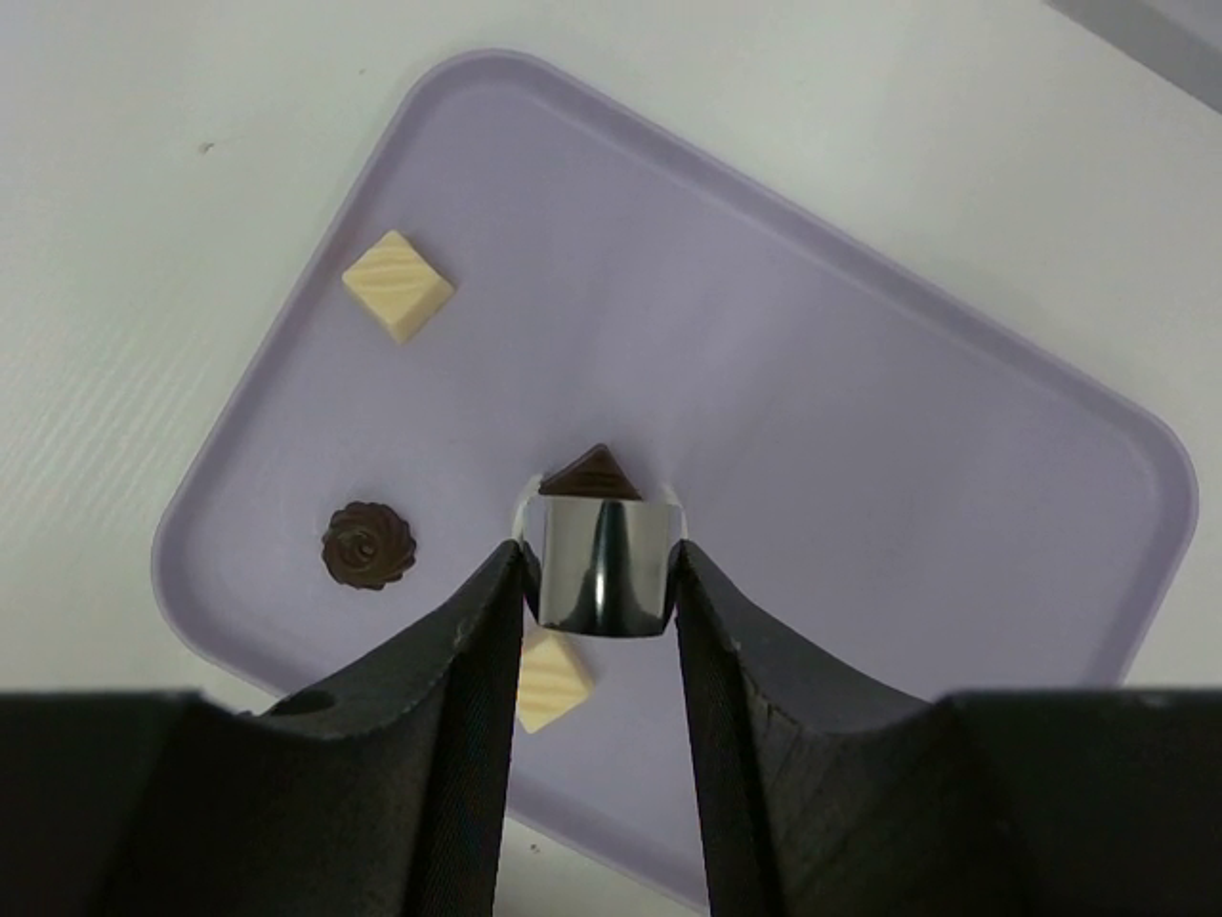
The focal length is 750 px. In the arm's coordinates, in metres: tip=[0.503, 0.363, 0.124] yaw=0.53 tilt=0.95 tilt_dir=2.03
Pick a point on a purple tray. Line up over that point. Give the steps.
Purple tray: pixel (917, 478)
Going straight down, the gripper lands at: (597, 564)
Error right in the picture ≈ 0.121 m
Error up in the picture ≈ 0.022 m
Picture right, in the arm's axes = (cos(yaw), sin(yaw)) = (cos(0.53), sin(0.53)) = (0.863, 0.506)
Picture up, in the arm's axes = (-sin(yaw), cos(yaw)) = (-0.506, 0.863)
Move = error right × picture right + error up × picture up = 0.121 × (0.863, 0.506) + 0.022 × (-0.506, 0.863) = (0.093, 0.080) m
New position = tip + move = (0.503, 0.363) + (0.093, 0.080) = (0.596, 0.443) m
Distance to move = √(0.093² + 0.080²) = 0.123 m
Lined up before the move (within 0.02 m)? 0.123 ≥ 0.02, so no
